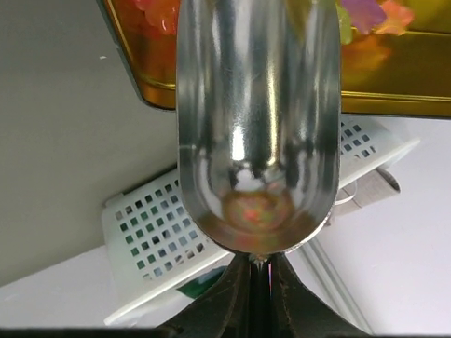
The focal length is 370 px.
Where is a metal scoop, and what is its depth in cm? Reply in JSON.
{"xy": [257, 62], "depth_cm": 10.5}
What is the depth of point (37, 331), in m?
0.03
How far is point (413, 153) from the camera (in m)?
0.49
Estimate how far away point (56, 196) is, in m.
0.29
